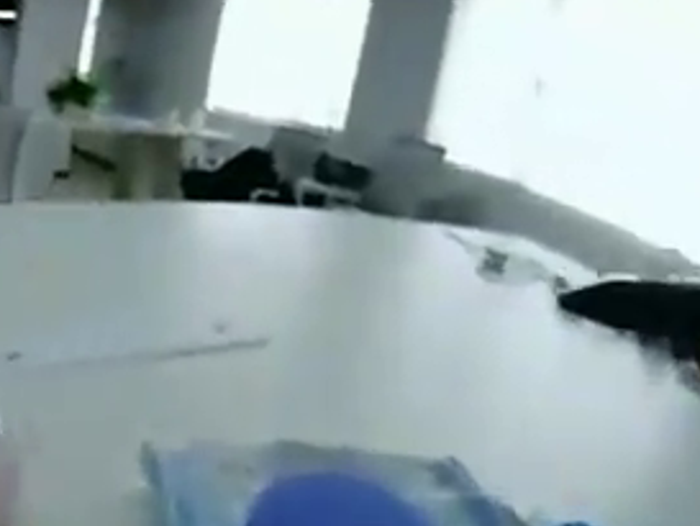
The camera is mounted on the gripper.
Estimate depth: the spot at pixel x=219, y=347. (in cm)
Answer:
47.2 cm
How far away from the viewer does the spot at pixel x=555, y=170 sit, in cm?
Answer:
247.9 cm
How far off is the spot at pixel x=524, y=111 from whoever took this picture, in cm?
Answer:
257.6 cm
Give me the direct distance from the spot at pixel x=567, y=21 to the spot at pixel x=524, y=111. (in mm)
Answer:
540 mm
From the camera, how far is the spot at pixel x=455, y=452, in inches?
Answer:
15.9 in
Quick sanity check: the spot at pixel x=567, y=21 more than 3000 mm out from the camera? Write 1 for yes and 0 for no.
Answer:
0
